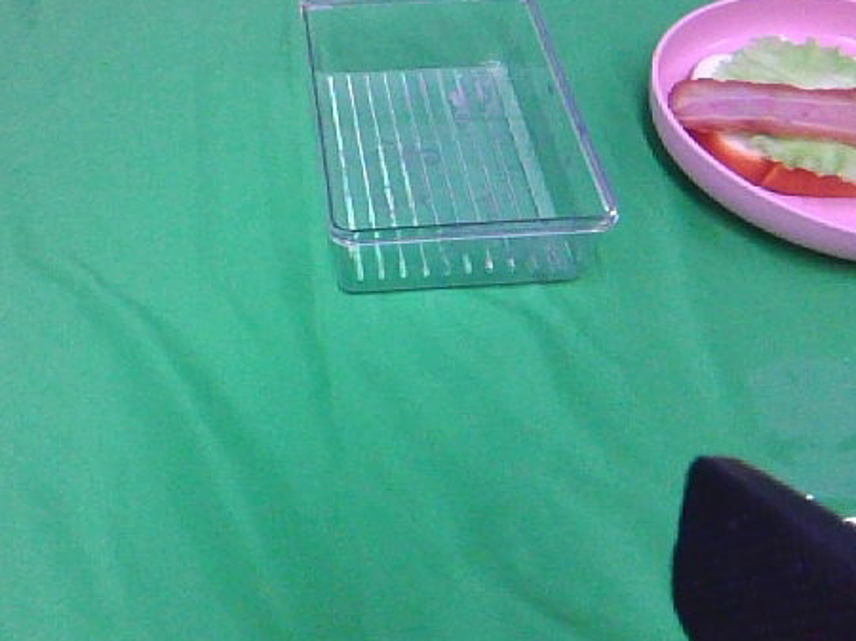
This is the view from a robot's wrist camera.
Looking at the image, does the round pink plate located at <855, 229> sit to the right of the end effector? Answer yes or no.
yes
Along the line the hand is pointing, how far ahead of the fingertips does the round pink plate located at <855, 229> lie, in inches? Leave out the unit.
12.8
